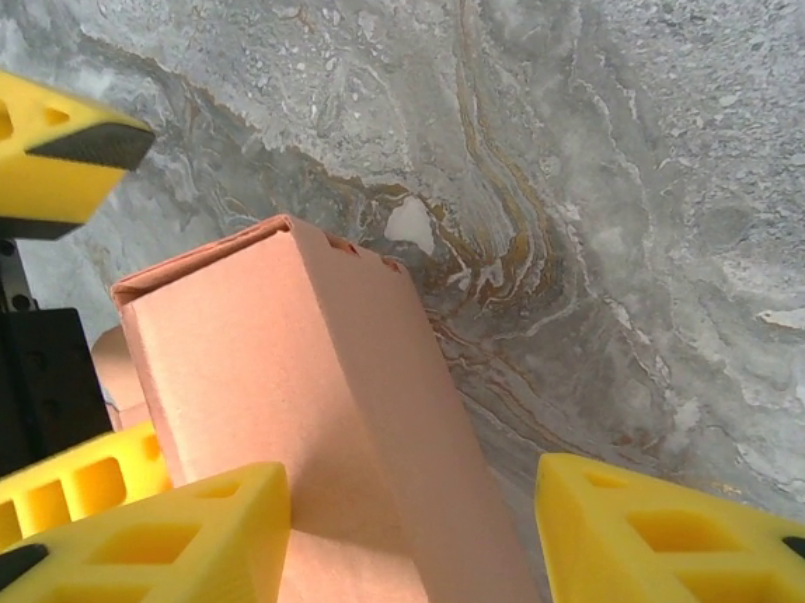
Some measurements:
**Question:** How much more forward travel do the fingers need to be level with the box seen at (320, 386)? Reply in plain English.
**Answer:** Still 11 millimetres.

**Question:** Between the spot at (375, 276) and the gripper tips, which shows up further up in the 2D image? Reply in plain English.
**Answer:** In the 2D image, the spot at (375, 276) appears further up.

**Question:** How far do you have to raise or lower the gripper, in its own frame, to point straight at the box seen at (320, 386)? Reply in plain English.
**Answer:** The box seen at (320, 386) is 12 millimetres up.

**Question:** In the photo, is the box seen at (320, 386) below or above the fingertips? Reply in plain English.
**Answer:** In the photo, the box seen at (320, 386) is above the fingertips.

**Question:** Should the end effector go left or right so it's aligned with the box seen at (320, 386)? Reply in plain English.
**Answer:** For the box seen at (320, 386), it's left.

